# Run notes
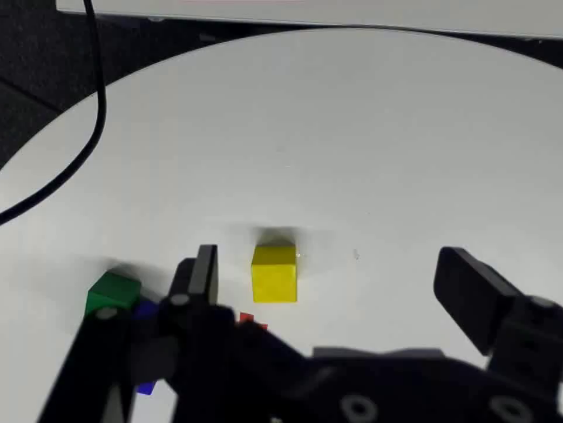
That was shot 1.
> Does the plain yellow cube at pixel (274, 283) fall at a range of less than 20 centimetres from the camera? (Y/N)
N
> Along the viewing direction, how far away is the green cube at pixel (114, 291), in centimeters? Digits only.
47.8
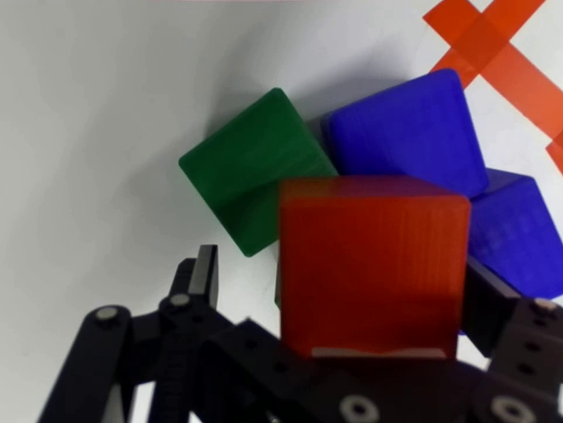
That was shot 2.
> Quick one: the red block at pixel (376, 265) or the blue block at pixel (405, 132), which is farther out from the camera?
blue block
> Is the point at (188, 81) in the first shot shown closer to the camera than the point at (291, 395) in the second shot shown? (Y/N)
N
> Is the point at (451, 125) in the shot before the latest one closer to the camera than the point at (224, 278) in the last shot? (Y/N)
N
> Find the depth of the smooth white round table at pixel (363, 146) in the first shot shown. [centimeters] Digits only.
44.5
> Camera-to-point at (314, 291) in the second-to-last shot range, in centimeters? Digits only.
50.6
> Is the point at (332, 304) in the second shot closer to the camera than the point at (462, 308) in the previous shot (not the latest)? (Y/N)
Y
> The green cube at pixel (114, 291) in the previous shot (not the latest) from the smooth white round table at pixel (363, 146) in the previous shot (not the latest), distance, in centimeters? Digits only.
34.0
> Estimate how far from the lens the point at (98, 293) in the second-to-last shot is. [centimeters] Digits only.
46.7
